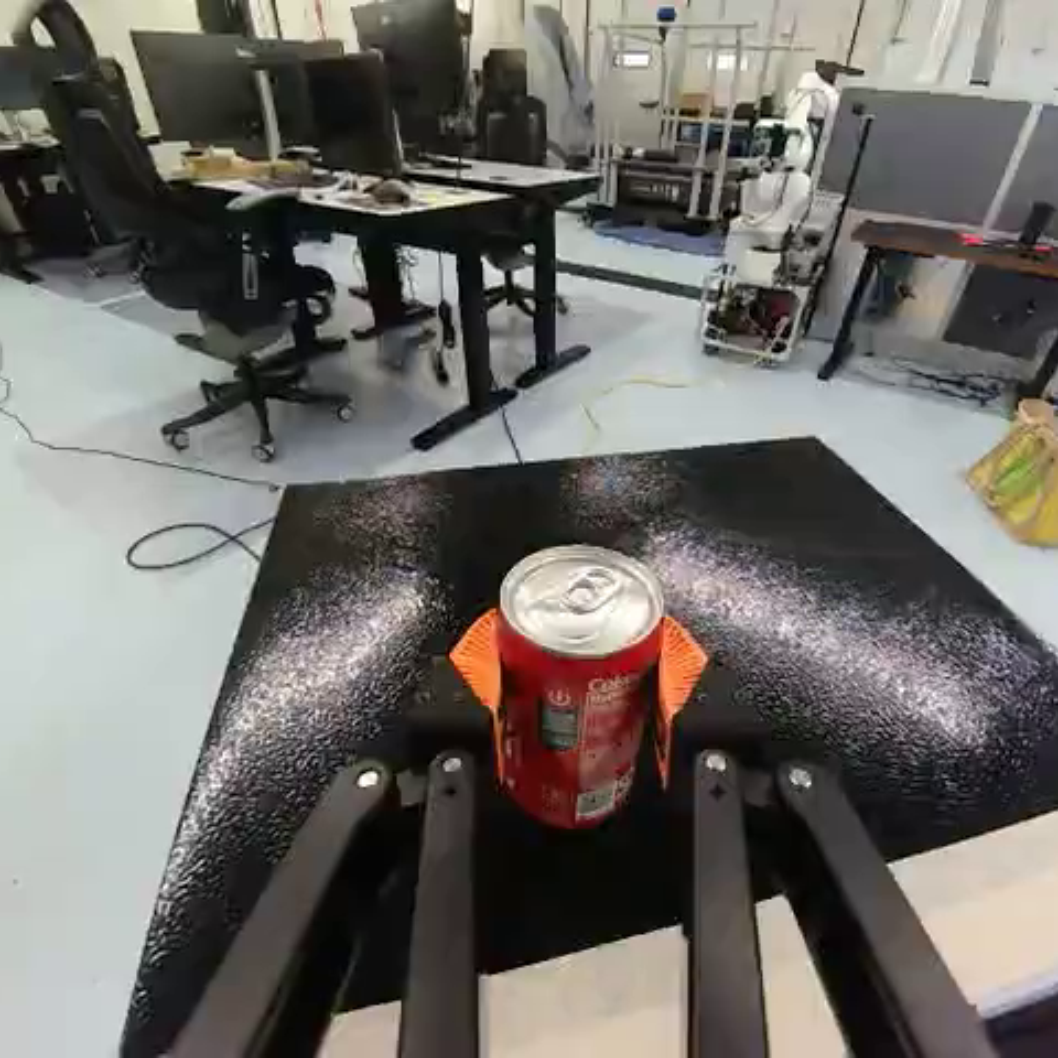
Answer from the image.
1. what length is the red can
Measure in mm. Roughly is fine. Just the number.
83
